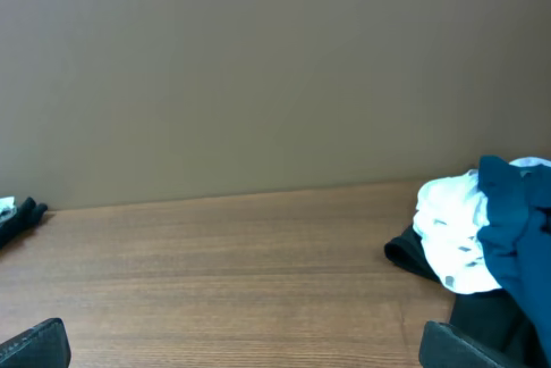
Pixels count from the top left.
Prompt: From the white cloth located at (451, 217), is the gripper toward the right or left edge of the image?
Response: left

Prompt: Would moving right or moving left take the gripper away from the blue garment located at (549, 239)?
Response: left

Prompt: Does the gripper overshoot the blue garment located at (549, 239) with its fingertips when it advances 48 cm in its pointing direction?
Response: yes

